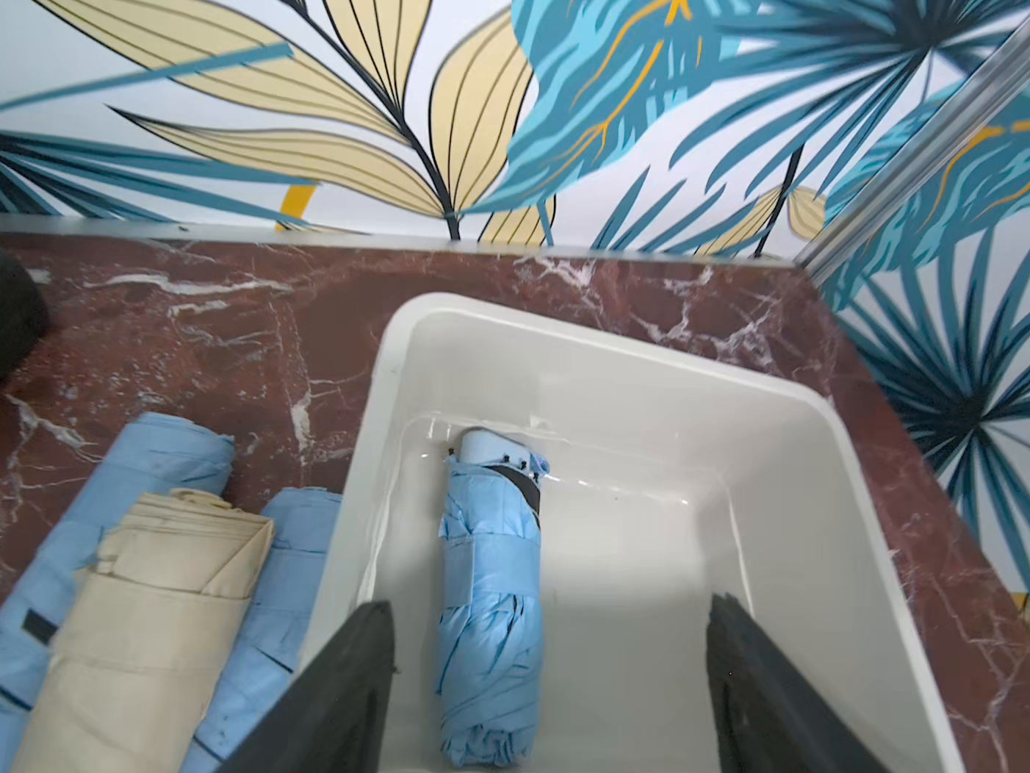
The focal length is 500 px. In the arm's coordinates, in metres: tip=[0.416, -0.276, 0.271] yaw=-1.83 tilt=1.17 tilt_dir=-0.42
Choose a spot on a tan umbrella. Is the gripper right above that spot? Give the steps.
Tan umbrella: pixel (142, 644)
Spot straight below the gripper: (378, 713)
Error right in the picture ≈ -0.111 m
Error up in the picture ≈ 0.017 m
Picture right, in the arm's axes = (cos(yaw), sin(yaw)) = (cos(-1.83), sin(-1.83)) = (-0.256, -0.967)
Picture up, in the arm's axes = (-sin(yaw), cos(yaw)) = (0.967, -0.256)
Move = error right * picture right + error up * picture up = -0.111 * (-0.256, -0.967) + 0.017 * (0.967, -0.256) = (0.045, 0.103) m
New position = tip + move = (0.416, -0.276) + (0.045, 0.103) = (0.461, -0.173) m
Distance to move = sqrt(0.045^2 + 0.103^2) = 0.112 m
Lined up (within 0.02 m)? 0.112 >= 0.02, so no
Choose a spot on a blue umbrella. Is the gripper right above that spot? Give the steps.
Blue umbrella: pixel (490, 530)
Spot straight below the gripper: (378, 713)
Error right in the picture ≈ 0.040 m
Error up in the picture ≈ 0.082 m
Picture right, in the arm's axes = (cos(yaw), sin(yaw)) = (cos(-1.83), sin(-1.83)) = (-0.256, -0.967)
Picture up, in the arm's axes = (-sin(yaw), cos(yaw)) = (0.967, -0.256)
Move = error right * picture right + error up * picture up = 0.040 * (-0.256, -0.967) + 0.082 * (0.967, -0.256) = (0.069, -0.060) m
New position = tip + move = (0.416, -0.276) + (0.069, -0.060) = (0.485, -0.336) m
Distance to move = sqrt(0.069^2 + (-0.060)^2) = 0.091 m
Lined up (within 0.02 m)? 0.091 >= 0.02, so no
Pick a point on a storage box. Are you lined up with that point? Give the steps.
Storage box: pixel (705, 494)
Spot straight below the gripper: (378, 713)
Error right in the picture ≈ 0.229 m
Error up in the picture ≈ 0.142 m
Picture right, in the arm's axes = (cos(yaw), sin(yaw)) = (cos(-1.83), sin(-1.83)) = (-0.256, -0.967)
Picture up, in the arm's axes = (-sin(yaw), cos(yaw)) = (0.967, -0.256)
Move = error right * picture right + error up * picture up = 0.229 * (-0.256, -0.967) + 0.142 * (0.967, -0.256) = (0.079, -0.258) m
New position = tip + move = (0.416, -0.276) + (0.079, -0.258) = (0.495, -0.534) m
Distance to move = sqrt(0.079^2 + (-0.258)^2) = 0.270 m
Lined up (within 0.02 m)? 0.270 >= 0.02, so no
